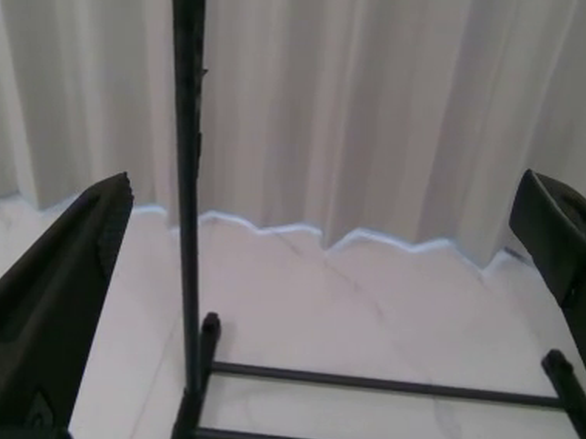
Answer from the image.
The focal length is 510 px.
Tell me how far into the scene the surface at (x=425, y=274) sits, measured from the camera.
approximately 129.4 centimeters
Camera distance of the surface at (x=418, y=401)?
approximately 96.4 centimeters
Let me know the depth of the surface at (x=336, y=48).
approximately 112.7 centimeters
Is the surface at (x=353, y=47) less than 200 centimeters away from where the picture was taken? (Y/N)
Y
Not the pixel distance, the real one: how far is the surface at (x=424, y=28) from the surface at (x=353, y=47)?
approximately 16.2 centimeters
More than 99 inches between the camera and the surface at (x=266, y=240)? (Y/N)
N
